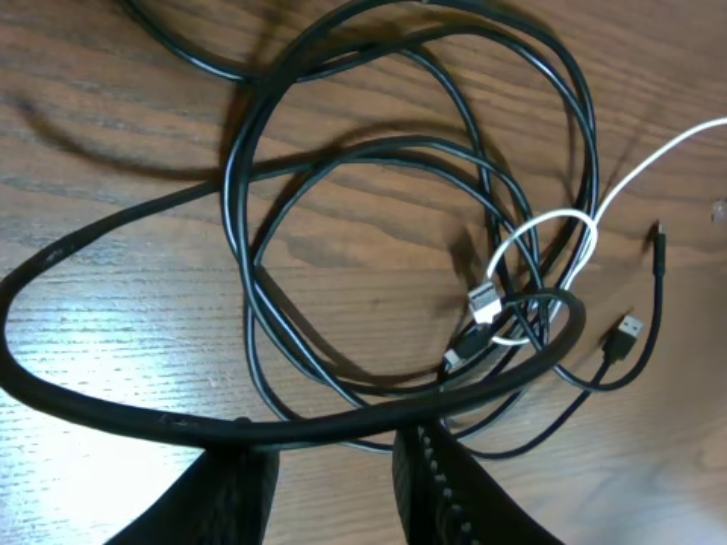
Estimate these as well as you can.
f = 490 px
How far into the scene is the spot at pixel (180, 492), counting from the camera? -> 6.3 centimetres
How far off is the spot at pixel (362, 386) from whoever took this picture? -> 24.6 centimetres
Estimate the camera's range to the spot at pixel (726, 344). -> 43.5 centimetres
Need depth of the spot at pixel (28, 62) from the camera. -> 13.9 centimetres
